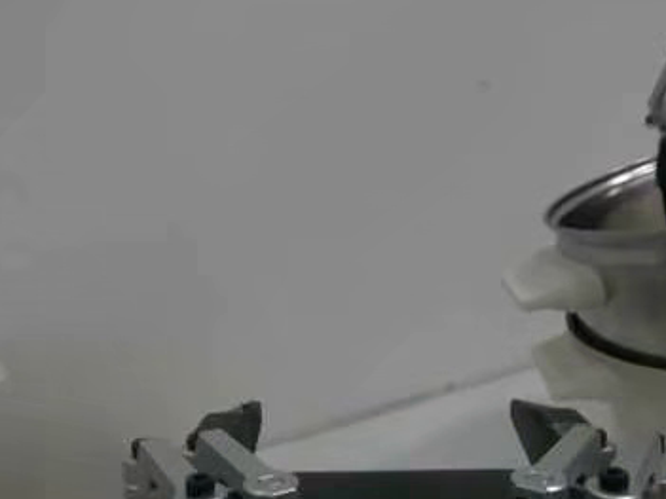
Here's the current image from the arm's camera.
| camera-to-spot at (260, 92) distance (inches) | 26.5 |
| the spot at (374, 150) range from camera (inches) | 27.1 |
| range the spot at (638, 33) to the spot at (370, 50) (inches) | 11.4 |
| distance from the spot at (365, 120) to the spot at (0, 82) (inches) | 15.2 |
| the spot at (0, 82) z-depth (inches) | 26.2 |
| dist the spot at (260, 92) to the spot at (37, 19) (inches) | 9.4 |
